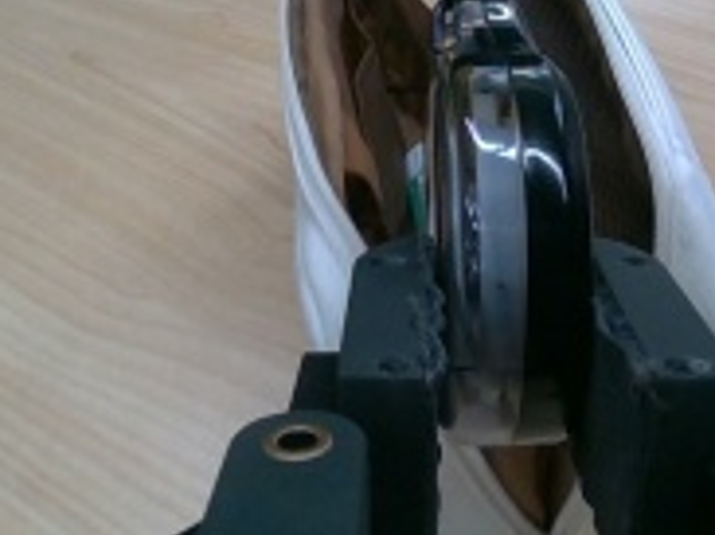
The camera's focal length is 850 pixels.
Operator: I'd like the distance from the camera to the spot at x=423, y=490.
a) 0.130 metres
b) 0.077 metres
c) 0.027 metres
d) 0.046 metres
Robot: b
Operator: At what distance from the camera does the spot at x=404, y=87 appear?
a) 0.084 metres
b) 0.171 metres
c) 0.349 metres
d) 0.712 metres
Robot: c
Operator: Which is farther from the spot the photo was taken from, the spot at x=56, y=525 or the spot at x=537, y=216?
a) the spot at x=537, y=216
b) the spot at x=56, y=525
Robot: b
Operator: So how far away from us is the spot at x=146, y=302 in this picture?
a) 0.305 metres
b) 0.501 metres
Robot: a
Operator: For this image, determine the depth of the spot at x=693, y=236.
a) 0.295 metres
b) 0.158 metres
Robot: b
Operator: What depth would a depth sensor at the camera report for the spot at x=212, y=208?
a) 0.157 metres
b) 0.035 metres
c) 0.074 metres
d) 0.336 metres
Robot: d
Operator: how far apart the spot at x=693, y=236 and the spot at x=423, y=490
a) 0.104 metres
b) 0.194 metres
c) 0.363 metres
Robot: a
